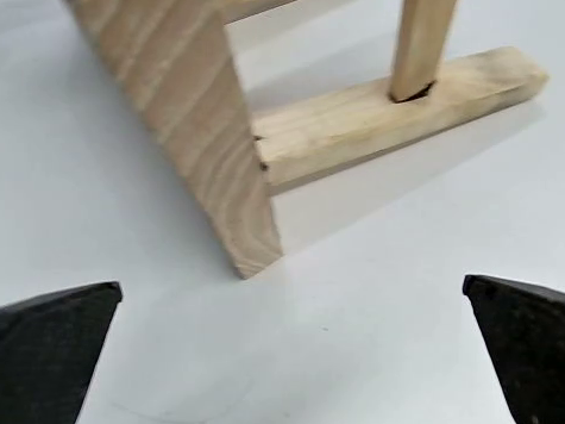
Query: For this image, determine the depth of the crossbar at (428, 5).
Result: The depth is 6.8 inches.
Query: From this vantage point, how far off is the surface at (507, 101)?
Result: Maybe 9.0 inches.
Query: between the surface at (213, 150) and the surface at (439, 199) which is further from camera
Result: I think the surface at (439, 199).
Query: By how much does the camera's distance to the surface at (451, 68) exceed its distance to the surface at (257, 318)?
Result: It's 2.4 inches deeper.
Query: how far is the surface at (419, 89) from the surface at (380, 103) in real life
Result: Close to 1.0 inches.
Query: Less than 10 inches from the camera: is that where the surface at (380, 103) is? Write 1 for yes and 0 for no.
Result: 1
Query: camera to the surface at (419, 89) distance pls
Result: I'd say 8.2 inches.
